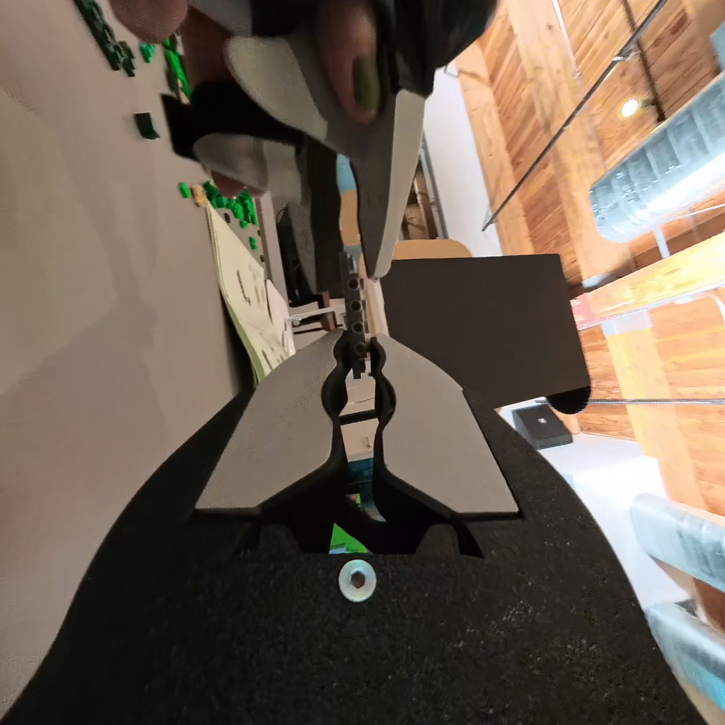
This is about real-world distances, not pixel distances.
Point <640, 458> and point <67, 454> are 3.67m apart.
The estimated distance from point <600, 60> to point <403, 341> is 4.02m.
A straight line from point <654, 642> to point <621, 345> would be 3.52m long.
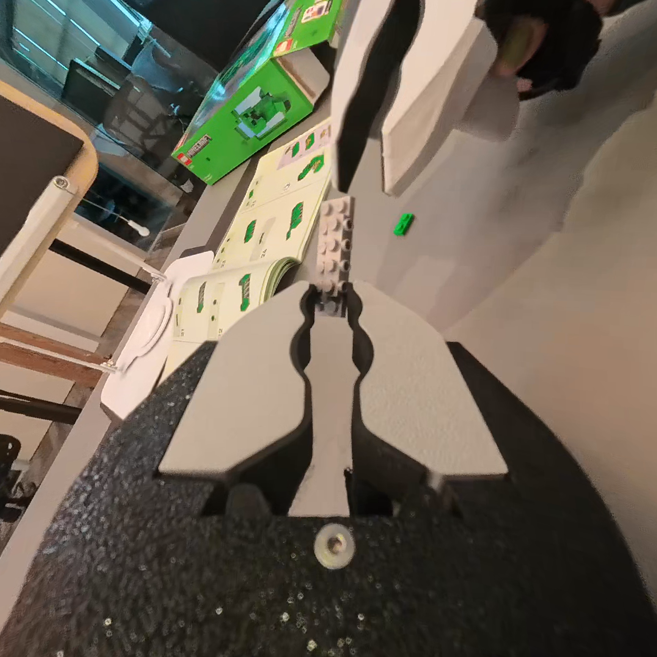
Point <501, 208> and point <115, 234> are 4.04m apart.
The estimated distance from point <353, 261> to point <568, 480> is 0.20m.
A straight line from point <324, 501> to point <124, 82> would be 4.12m long.
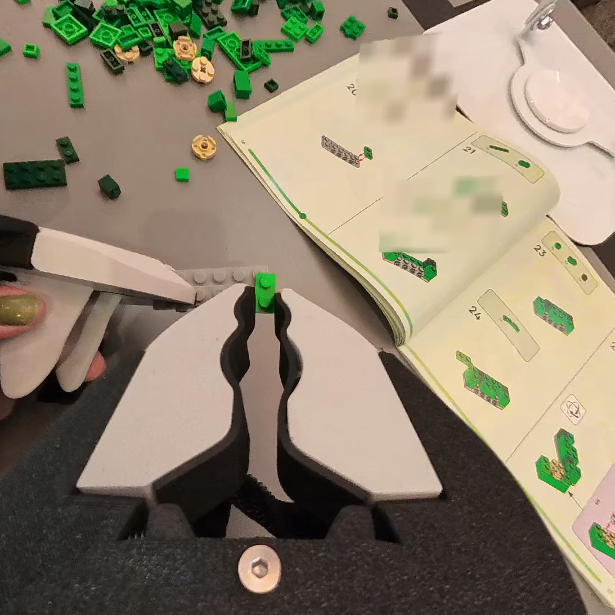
Point <180, 326> and point <458, 364> are 0.21m apart.
The estimated distance from point <168, 45> to point <128, 183> is 0.11m.
A straight line from point <211, 72> to point <399, 430> would be 0.27m long.
